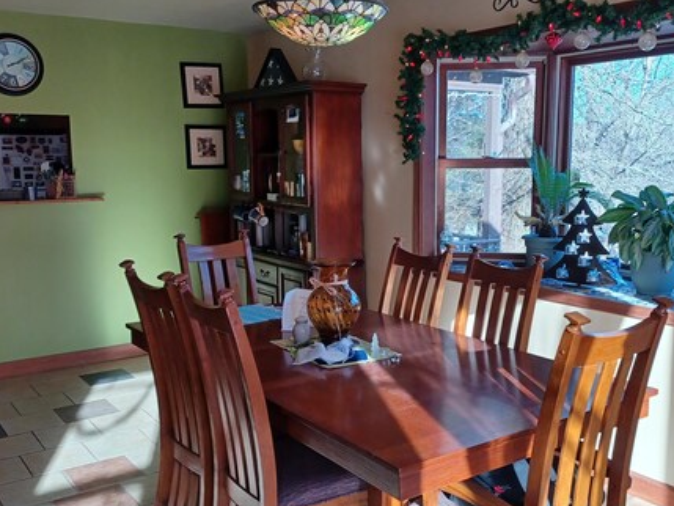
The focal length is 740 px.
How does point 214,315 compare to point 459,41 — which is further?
point 459,41

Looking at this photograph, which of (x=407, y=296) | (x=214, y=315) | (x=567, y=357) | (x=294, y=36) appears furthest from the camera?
(x=407, y=296)

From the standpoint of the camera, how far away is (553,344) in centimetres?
343

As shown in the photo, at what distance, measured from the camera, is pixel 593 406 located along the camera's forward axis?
1741 millimetres

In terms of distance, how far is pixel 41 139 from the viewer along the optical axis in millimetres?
6090

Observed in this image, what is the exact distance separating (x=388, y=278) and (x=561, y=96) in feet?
4.64

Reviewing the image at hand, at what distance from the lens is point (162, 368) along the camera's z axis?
271 centimetres

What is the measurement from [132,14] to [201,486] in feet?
11.6

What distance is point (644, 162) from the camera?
354 centimetres

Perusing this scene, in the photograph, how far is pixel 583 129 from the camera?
3.82 m

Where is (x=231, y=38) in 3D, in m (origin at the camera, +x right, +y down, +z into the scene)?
(-0.79, -1.61, 5.68)

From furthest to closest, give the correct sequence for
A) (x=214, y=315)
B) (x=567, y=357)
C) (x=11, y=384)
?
(x=11, y=384) → (x=214, y=315) → (x=567, y=357)

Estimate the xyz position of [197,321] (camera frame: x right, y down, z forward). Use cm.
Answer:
(-42, 20, 220)

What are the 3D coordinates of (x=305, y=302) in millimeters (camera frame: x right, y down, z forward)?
(-123, 196, 2895)

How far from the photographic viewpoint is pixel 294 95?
4.60 metres

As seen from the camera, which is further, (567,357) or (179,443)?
(179,443)

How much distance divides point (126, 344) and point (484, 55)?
10.7 feet

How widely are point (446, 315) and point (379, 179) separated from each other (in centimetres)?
98

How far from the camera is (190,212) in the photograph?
5.64 metres

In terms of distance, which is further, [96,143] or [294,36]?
[96,143]

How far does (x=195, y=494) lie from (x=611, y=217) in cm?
209

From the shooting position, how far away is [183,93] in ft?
18.1

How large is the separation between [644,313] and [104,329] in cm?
374
